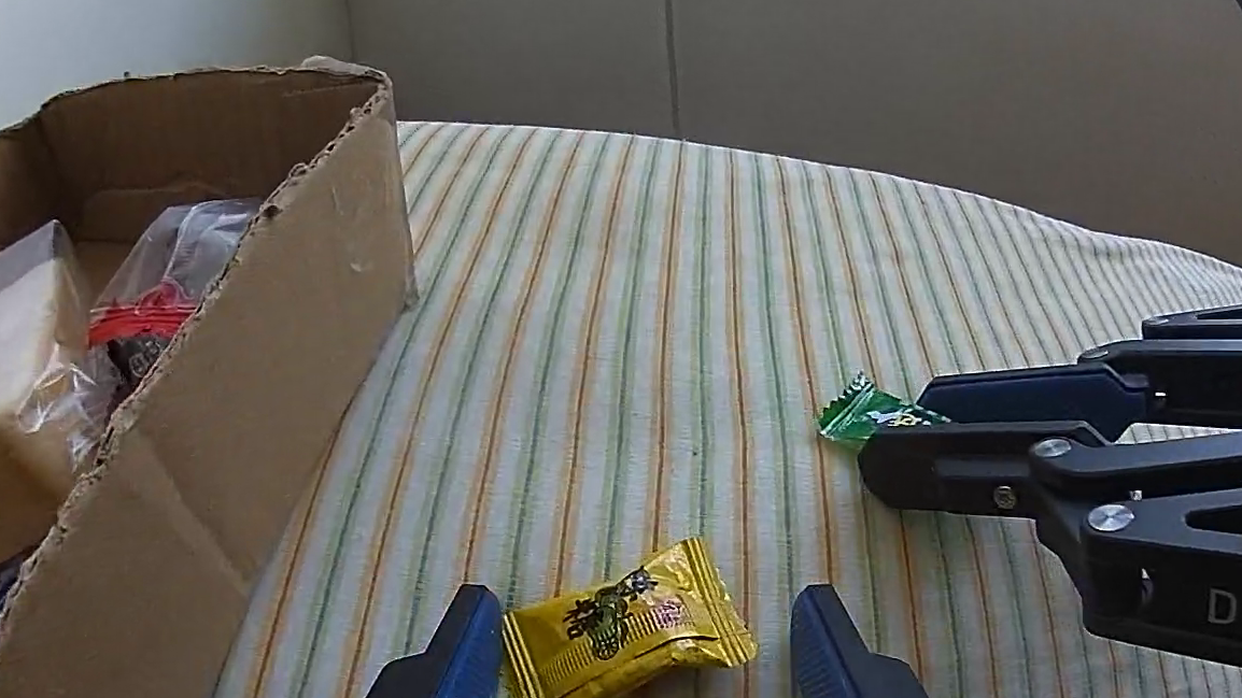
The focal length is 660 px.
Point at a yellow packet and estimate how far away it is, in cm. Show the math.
Location: (579, 654)
Edges: (506, 687), (729, 595)
Apparent size = sqrt((729 - 506)^2 + (687 - 595)^2) = 241 px
True size ≈ 4.4 cm
Depth = focal length * true size / apparent size = 660 * 4.4 / 241 = 12.0 cm
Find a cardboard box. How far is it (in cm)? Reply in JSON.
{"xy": [124, 615], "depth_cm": 6.9}
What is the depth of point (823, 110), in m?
0.53
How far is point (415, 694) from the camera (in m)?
0.08
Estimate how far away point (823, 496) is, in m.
0.14
